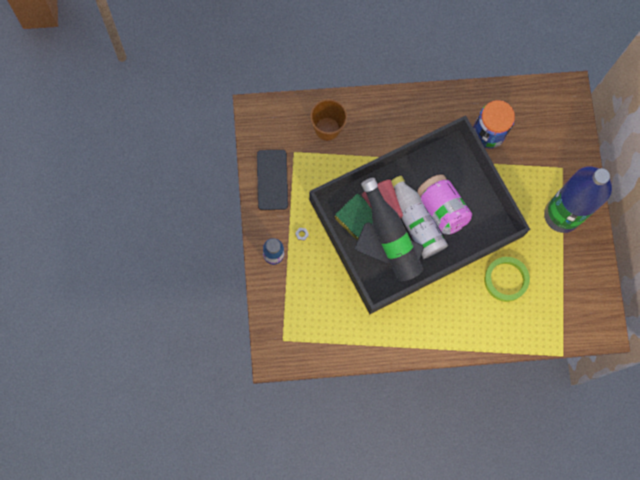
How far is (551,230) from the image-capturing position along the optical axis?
2.44 m

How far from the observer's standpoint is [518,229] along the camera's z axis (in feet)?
7.91

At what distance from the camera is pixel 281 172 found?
7.994ft

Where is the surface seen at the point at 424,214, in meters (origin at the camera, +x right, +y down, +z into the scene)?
(0.234, -0.057, 2.369)

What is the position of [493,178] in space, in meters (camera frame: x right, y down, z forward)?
(0.395, -0.140, 2.411)

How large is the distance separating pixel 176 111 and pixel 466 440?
1.32 m

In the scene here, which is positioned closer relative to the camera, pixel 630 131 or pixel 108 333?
pixel 630 131

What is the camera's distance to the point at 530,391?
310.0 cm

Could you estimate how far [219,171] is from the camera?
3220 mm

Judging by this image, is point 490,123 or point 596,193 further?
point 490,123

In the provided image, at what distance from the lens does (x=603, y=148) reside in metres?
2.66

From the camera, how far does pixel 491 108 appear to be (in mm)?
2370

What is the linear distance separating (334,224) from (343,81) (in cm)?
99.7

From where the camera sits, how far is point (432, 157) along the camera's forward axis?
2.46 metres

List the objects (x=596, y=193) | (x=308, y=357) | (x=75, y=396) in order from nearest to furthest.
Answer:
(x=596, y=193), (x=308, y=357), (x=75, y=396)

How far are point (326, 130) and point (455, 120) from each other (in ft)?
0.98

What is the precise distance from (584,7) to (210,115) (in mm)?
1242

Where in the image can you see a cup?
(328, 119)
